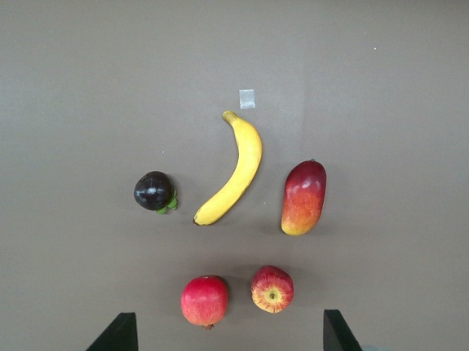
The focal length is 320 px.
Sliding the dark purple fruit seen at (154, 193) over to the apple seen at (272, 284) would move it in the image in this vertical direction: down.
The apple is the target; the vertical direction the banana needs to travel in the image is down.
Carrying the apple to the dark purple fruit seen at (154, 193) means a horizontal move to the left in the frame.
